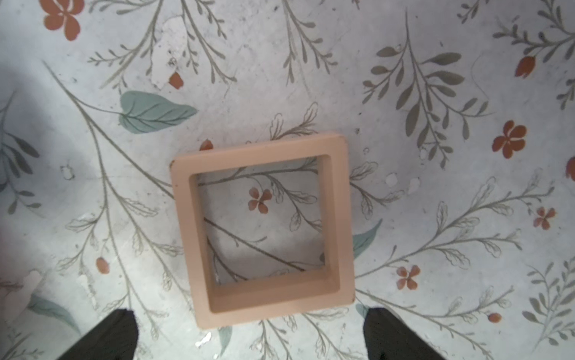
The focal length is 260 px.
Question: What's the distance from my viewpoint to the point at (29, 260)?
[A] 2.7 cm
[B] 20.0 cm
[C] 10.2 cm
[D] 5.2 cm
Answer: C

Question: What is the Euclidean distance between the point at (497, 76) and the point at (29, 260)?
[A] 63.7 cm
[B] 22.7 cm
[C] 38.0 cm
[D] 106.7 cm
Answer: B

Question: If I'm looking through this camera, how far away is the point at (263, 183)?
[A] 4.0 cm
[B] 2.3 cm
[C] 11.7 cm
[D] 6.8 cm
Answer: C

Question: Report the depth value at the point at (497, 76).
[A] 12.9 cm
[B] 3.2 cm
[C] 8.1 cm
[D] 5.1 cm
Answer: A

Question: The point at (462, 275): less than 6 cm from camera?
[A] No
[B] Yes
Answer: A

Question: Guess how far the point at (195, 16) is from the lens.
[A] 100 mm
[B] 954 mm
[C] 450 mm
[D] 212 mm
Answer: A

